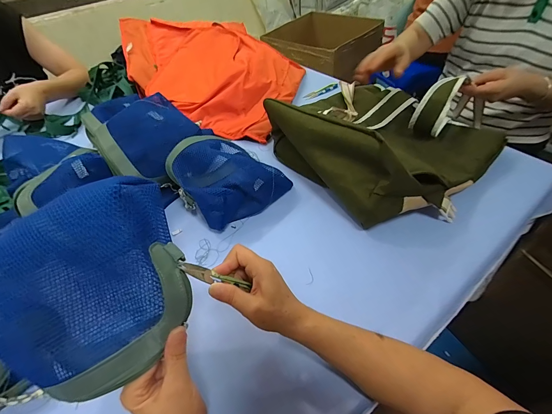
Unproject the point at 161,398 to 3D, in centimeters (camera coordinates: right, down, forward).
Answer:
(-10.3, 17.2, 25.2)

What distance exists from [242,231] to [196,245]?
0.283 feet

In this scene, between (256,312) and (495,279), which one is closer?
(256,312)

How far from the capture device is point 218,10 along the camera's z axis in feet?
6.584

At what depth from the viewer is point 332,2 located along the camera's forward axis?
213.4 cm

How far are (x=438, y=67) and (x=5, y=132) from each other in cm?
146.7

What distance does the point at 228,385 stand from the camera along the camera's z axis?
35.5 centimetres

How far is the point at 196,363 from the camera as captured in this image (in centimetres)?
36.6

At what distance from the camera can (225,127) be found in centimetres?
73.4

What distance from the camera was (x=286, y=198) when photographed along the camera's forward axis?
0.565 meters

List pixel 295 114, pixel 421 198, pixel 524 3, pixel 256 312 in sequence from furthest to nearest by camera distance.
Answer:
pixel 524 3, pixel 295 114, pixel 421 198, pixel 256 312

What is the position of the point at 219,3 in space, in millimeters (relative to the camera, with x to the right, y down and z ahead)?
(-406, -1448, 1994)

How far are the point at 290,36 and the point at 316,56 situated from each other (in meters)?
0.682

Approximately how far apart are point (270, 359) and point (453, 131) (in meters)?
0.578

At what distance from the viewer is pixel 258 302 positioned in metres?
0.295

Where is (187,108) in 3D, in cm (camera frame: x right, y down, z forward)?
(-22.8, -25.5, 72.5)

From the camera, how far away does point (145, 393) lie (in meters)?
0.253

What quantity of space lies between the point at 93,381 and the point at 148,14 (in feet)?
7.182

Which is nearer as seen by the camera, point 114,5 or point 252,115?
point 252,115

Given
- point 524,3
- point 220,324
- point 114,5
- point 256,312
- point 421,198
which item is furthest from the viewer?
point 114,5

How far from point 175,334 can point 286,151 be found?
443 millimetres

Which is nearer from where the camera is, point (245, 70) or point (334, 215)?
point (334, 215)

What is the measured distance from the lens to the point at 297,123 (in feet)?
1.670
